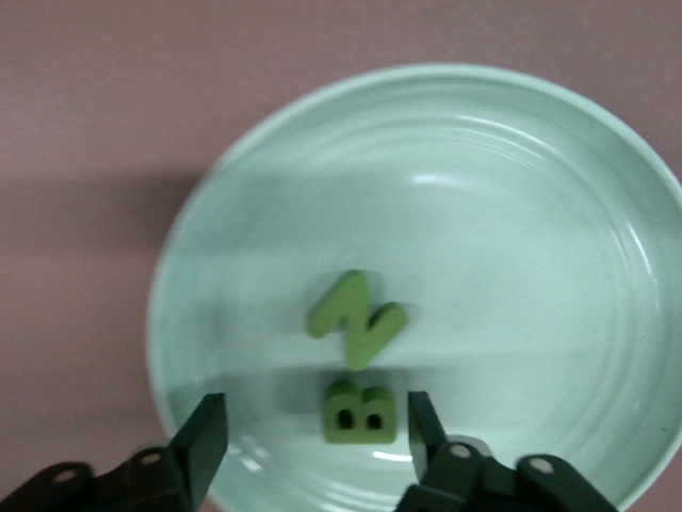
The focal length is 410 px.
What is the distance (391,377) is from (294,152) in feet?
0.318

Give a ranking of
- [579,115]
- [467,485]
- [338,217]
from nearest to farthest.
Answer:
[467,485] → [579,115] → [338,217]

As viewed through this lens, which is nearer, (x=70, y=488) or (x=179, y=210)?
(x=70, y=488)

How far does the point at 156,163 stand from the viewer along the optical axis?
154mm

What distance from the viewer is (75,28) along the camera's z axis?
0.143m

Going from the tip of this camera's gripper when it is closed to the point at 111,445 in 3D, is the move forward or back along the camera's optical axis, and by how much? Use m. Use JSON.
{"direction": "forward", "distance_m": 0.020}

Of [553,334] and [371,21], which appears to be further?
[553,334]

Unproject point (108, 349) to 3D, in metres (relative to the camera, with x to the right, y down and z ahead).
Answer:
(-0.099, 0.039, 0.173)

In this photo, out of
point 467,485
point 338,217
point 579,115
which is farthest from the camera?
point 338,217

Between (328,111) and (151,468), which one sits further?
(328,111)

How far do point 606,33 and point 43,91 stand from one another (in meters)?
0.201

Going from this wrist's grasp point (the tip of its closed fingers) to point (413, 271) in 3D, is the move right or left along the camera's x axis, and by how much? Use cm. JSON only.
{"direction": "right", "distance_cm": 3.8}

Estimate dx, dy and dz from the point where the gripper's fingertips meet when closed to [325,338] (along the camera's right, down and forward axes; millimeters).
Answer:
(4, -27, 1)

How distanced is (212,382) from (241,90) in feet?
0.365

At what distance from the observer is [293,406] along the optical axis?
0.172 meters

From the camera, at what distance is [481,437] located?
175mm

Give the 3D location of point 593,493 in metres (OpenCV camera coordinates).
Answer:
(0.056, 0.053, 0.092)

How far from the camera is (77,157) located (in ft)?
0.505

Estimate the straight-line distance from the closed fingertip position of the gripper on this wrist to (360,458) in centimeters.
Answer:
3.5

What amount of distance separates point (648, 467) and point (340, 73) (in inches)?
7.26

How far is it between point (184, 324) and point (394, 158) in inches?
3.84

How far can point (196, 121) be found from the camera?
0.151 meters

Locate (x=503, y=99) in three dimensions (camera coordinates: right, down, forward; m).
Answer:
(0.051, -0.050, 0.131)

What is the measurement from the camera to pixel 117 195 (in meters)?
0.157

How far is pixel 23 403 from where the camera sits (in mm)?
179

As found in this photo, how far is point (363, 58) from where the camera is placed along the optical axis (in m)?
0.145

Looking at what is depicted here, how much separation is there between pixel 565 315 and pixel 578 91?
0.083 m
